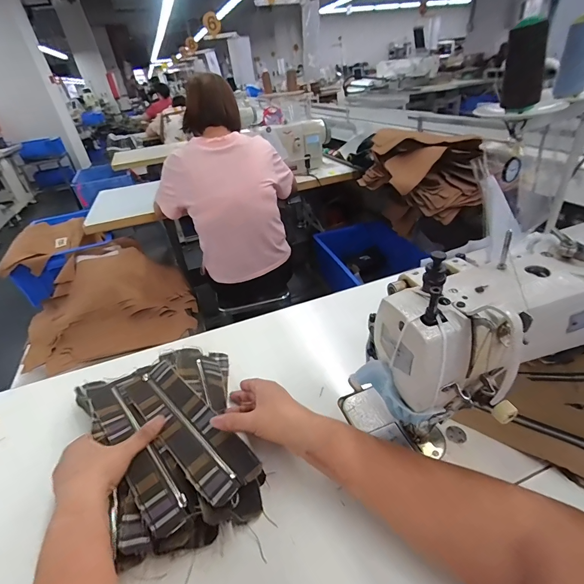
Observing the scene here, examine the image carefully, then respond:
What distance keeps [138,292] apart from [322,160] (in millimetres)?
1082

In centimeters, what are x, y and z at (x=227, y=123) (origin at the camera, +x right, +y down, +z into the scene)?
(-21.6, -57.2, 110.2)

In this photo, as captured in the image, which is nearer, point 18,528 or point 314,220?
point 18,528

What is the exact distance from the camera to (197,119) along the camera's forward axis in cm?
110.1

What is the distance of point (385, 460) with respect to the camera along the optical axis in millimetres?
321

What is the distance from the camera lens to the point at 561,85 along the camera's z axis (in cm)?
53.0

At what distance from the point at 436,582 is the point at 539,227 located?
0.79 metres

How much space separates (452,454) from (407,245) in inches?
45.53

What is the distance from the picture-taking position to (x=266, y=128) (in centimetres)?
141.5

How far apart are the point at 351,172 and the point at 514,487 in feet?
4.62

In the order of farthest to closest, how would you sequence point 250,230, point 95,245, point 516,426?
point 95,245, point 250,230, point 516,426

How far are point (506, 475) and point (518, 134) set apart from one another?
0.48 metres

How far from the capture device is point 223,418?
40.8 cm

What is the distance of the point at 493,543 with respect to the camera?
0.867 feet

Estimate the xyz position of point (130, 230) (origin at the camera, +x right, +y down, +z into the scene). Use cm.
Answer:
(-66.2, -25.5, 134.8)

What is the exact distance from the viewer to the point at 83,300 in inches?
43.55

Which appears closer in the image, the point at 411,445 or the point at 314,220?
the point at 411,445

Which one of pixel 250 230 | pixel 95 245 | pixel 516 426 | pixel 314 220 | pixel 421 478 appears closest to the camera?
pixel 421 478

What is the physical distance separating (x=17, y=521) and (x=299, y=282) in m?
1.79

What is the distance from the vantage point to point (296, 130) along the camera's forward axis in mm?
1513

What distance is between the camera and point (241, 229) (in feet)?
3.63

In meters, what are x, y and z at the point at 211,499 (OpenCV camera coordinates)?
(-0.085, 0.217, 0.348)

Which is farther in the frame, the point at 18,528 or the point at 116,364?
the point at 116,364
